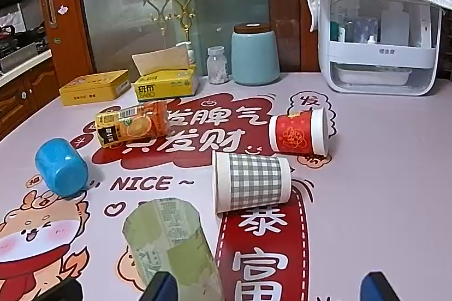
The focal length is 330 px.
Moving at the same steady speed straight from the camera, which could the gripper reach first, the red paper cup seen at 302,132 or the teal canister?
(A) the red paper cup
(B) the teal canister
A
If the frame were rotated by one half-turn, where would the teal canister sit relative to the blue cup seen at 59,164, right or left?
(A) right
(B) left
B
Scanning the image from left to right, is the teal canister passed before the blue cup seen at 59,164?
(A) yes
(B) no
B
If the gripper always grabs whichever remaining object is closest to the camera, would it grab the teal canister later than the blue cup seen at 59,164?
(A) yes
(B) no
A
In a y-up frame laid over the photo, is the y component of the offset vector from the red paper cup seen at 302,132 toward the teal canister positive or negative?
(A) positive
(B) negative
A
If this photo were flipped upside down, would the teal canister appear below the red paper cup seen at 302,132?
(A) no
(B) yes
B
